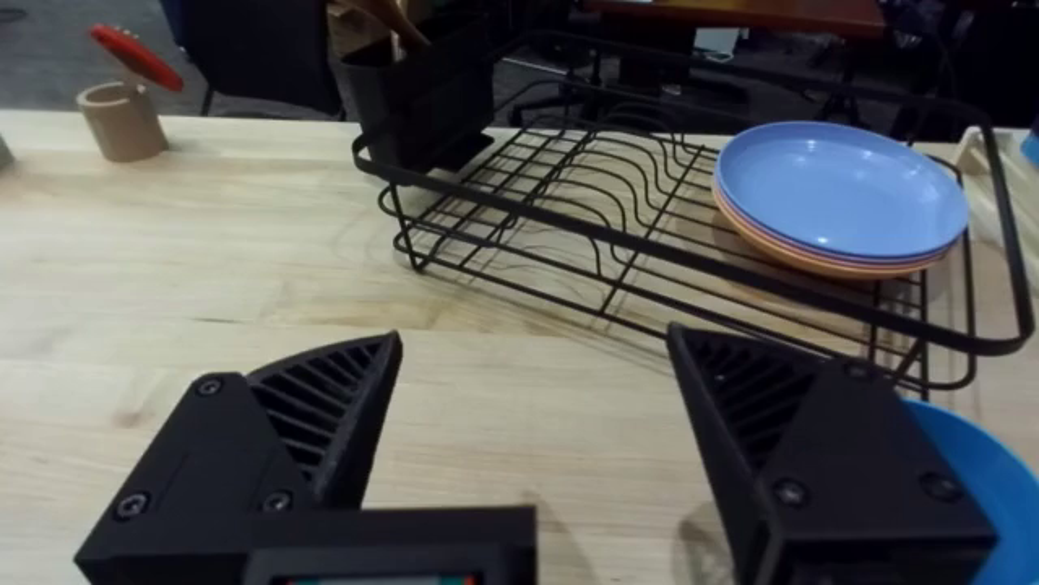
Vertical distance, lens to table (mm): 287
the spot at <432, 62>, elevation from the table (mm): 115
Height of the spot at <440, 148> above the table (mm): 47
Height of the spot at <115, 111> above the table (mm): 49
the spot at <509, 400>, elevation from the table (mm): 0
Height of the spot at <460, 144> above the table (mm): 40
